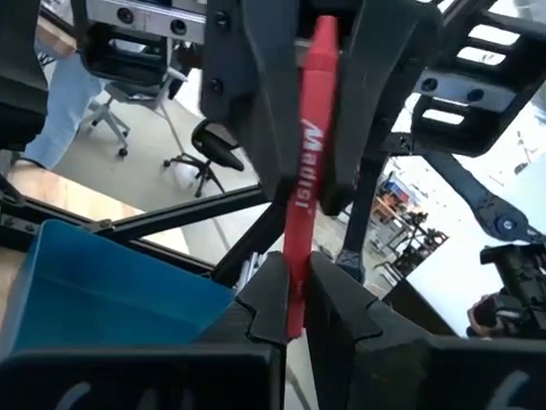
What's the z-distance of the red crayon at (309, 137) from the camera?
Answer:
Depth: 10.8 cm.
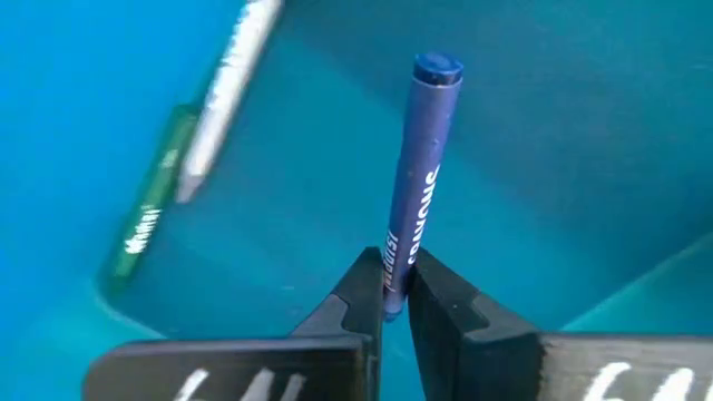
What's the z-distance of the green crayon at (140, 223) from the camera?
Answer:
Depth: 13.1 cm.
